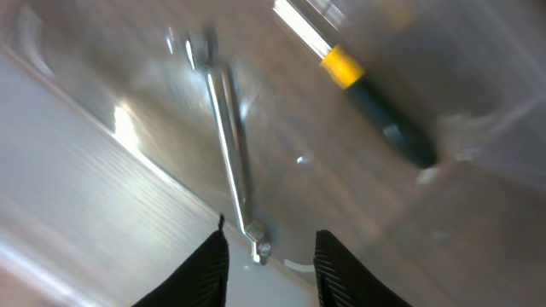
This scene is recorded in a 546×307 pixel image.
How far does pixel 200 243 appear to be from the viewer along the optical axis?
0.22 metres

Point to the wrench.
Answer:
[230, 153]

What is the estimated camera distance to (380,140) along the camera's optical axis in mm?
194

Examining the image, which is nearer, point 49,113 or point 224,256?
point 224,256

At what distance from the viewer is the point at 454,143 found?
19.4 centimetres

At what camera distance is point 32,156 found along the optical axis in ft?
0.66

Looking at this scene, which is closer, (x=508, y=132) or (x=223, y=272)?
(x=223, y=272)

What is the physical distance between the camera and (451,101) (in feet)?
0.61

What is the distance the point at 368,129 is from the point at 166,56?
0.475 feet

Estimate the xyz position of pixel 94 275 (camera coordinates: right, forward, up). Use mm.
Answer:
(-148, 231, -103)

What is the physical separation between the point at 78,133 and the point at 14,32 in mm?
72

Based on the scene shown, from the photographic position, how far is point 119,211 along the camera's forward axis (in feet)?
0.70

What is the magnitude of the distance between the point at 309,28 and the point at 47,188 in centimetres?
22.4

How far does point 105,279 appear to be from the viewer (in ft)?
0.76

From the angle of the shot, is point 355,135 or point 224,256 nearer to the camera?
point 224,256

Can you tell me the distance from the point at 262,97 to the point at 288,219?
0.309ft

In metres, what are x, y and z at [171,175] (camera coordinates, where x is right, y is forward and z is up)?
(-0.073, 0.204, -0.017)

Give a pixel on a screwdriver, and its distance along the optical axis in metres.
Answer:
(374, 101), 0.182 metres

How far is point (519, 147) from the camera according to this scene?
194mm
